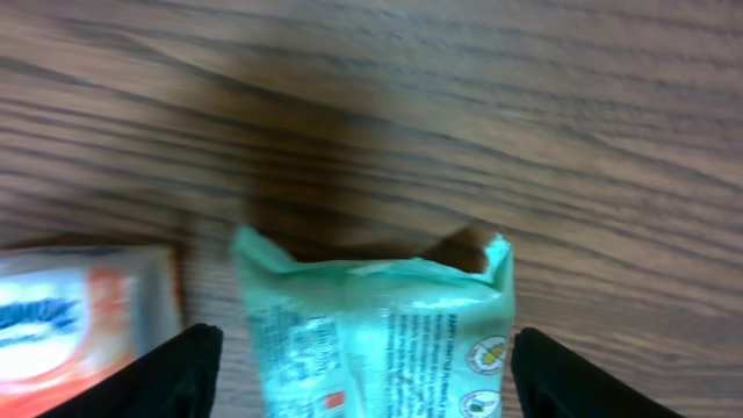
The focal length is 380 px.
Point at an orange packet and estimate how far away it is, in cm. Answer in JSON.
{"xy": [71, 325], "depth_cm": 9.1}
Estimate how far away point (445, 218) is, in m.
0.122
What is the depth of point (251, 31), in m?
0.104
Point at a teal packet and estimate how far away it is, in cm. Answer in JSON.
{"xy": [384, 337], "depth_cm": 10.0}
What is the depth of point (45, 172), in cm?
10.8
